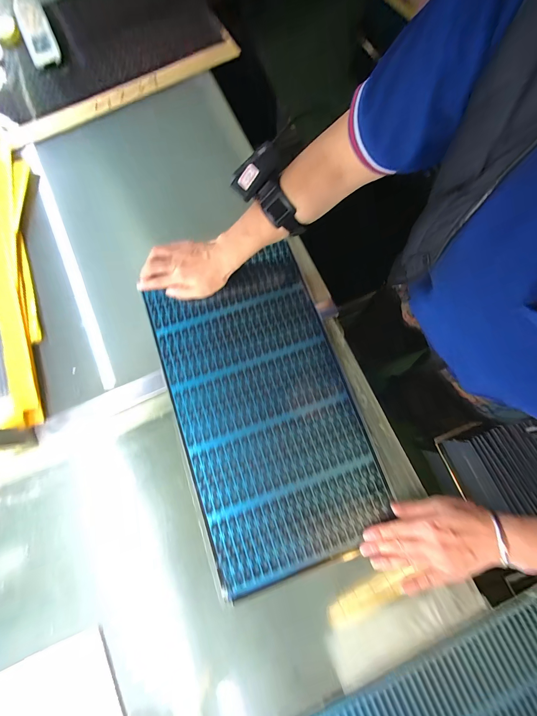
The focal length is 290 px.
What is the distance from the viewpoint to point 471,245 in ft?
0.723

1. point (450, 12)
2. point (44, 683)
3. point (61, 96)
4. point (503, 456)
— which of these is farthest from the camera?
point (503, 456)

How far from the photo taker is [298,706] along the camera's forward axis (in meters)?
0.356

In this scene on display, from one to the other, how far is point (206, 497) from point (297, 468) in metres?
0.133

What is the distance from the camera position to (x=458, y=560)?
341 mm

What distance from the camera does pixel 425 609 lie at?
38.9 centimetres

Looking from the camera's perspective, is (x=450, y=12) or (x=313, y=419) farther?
(x=313, y=419)

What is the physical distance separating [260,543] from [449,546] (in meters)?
0.234

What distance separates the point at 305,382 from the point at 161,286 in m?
0.279

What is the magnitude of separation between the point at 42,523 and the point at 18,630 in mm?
125

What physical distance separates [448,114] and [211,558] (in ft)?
1.739

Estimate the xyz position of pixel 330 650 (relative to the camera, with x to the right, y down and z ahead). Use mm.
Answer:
(81, 382, 374)

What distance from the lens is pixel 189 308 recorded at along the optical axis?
474 mm

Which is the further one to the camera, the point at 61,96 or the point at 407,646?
the point at 61,96

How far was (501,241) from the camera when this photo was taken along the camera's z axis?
202 millimetres

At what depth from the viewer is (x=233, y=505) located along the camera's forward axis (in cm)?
39.9

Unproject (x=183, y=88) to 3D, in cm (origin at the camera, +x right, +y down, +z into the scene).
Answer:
(-17.9, -57.1, 60.6)

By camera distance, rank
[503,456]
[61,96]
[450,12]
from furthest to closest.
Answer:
[503,456] > [61,96] > [450,12]

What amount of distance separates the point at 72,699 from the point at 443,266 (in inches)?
25.29

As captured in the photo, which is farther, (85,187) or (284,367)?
(85,187)

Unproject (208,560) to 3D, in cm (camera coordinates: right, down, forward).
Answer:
(-8.0, 27.3, 38.6)

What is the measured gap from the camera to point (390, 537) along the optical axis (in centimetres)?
37.8

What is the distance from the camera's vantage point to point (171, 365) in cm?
44.5
